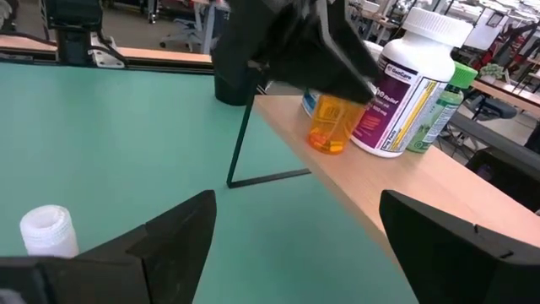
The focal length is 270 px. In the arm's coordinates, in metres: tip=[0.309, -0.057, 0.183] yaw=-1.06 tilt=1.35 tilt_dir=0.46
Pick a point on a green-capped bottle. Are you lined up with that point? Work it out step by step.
Green-capped bottle: at (450, 100)
Going straight down, the gripper lands: below the image
Gap right in the image ~ 0.170 m
Gap up in the image ~ 0.174 m
Image right, in the arm's axes = (cos(yaw), sin(yaw)) = (cos(-1.06), sin(-1.06)) = (0.489, -0.872)
Image up, in the arm's axes = (-sin(yaw), cos(yaw)) = (0.872, 0.489)
Move = gap right * image right + gap up * image up = 0.170 * (0.489, -0.872) + 0.174 * (0.872, 0.489) = (0.235, -0.063) m
New position = tip + move = (0.309, -0.057) + (0.235, -0.063) = (0.544, -0.120) m
Distance to move = sqrt(0.235**2 + (-0.063)**2) = 0.243 m
Lined up (within 0.02 m)? 0.243 >= 0.02, so no
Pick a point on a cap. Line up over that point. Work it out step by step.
Cap: at (440, 28)
Going straight down, the gripper lands: below the image
Gap right in the image ~ 0.109 m
Gap up in the image ~ 0.152 m
Image right, in the arm's axes = (cos(yaw), sin(yaw)) = (cos(-1.06), sin(-1.06)) = (0.489, -0.872)
Image up, in the arm's axes = (-sin(yaw), cos(yaw)) = (0.872, 0.489)
Move = gap right * image right + gap up * image up = 0.109 * (0.489, -0.872) + 0.152 * (0.872, 0.489) = (0.186, -0.021) m
New position = tip + move = (0.309, -0.057) + (0.186, -0.021) = (0.495, -0.078) m
Distance to move = sqrt(0.186**2 + (-0.021)**2) = 0.187 m
Lined up to begin with (within 0.02 m)? 0.187 >= 0.02, so no
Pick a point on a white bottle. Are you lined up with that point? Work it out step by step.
White bottle: at (415, 60)
Going straight down, the gripper lands: below the image
Gap right in the image ~ 0.100 m
Gap up in the image ~ 0.147 m
Image right, in the arm's axes = (cos(yaw), sin(yaw)) = (cos(-1.06), sin(-1.06)) = (0.489, -0.872)
Image up, in the arm's axes = (-sin(yaw), cos(yaw)) = (0.872, 0.489)
Move = gap right * image right + gap up * image up = 0.100 * (0.489, -0.872) + 0.147 * (0.872, 0.489) = (0.177, -0.015) m
New position = tip + move = (0.309, -0.057) + (0.177, -0.015) = (0.486, -0.072) m
Distance to move = sqrt(0.177**2 + (-0.015)**2) = 0.178 m
Lined up (within 0.02 m)? 0.178 >= 0.02, so no
